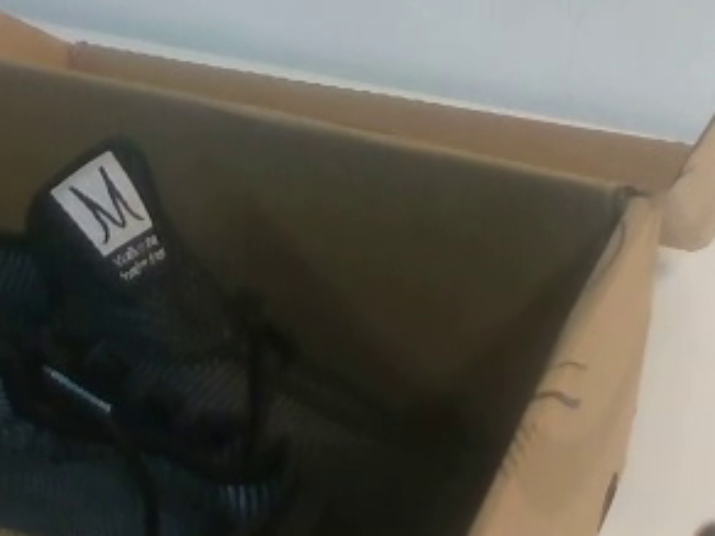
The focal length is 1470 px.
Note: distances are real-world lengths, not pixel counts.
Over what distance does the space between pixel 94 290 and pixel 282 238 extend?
0.249ft

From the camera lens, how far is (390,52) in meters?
0.810

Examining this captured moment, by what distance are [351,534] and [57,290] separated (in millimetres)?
117

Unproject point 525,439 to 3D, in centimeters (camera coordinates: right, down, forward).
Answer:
(3.7, 3.8, 33.3)

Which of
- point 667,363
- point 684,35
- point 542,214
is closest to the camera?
point 542,214

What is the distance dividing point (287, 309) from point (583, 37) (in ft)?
1.060

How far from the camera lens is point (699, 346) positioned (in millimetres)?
602

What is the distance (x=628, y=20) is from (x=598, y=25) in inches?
0.58

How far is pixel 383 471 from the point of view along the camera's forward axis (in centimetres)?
42.9

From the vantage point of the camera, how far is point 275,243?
491mm

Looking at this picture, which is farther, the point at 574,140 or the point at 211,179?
the point at 574,140

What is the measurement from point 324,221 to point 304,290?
0.090 feet

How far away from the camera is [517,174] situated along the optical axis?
1.481ft

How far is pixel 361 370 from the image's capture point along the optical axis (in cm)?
50.1

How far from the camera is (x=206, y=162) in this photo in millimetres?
487

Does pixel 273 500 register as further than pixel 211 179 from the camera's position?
No

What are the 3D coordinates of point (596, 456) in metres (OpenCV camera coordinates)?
(0.067, 0.053, 0.421)

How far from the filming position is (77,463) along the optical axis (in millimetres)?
387

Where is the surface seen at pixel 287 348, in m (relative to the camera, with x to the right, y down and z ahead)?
(-0.022, 0.025, 0.460)

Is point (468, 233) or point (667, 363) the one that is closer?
point (468, 233)

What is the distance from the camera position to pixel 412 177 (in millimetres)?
464

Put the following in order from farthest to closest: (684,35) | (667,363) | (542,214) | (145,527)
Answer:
1. (684,35)
2. (667,363)
3. (542,214)
4. (145,527)

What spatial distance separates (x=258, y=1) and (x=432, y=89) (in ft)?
0.358
